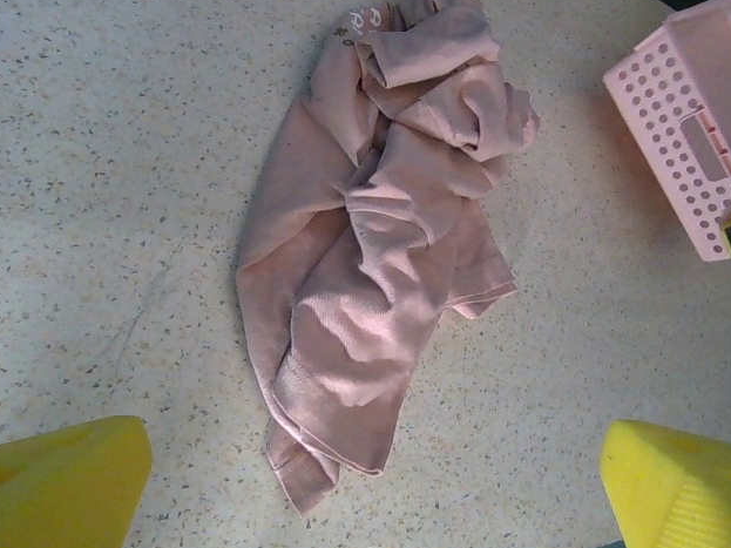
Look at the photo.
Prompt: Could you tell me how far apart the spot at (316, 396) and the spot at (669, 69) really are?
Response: I get 43.6 centimetres.

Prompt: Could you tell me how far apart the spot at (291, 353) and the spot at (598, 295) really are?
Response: I get 35.1 centimetres.

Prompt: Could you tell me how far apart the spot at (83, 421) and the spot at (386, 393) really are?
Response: I get 18.2 centimetres.

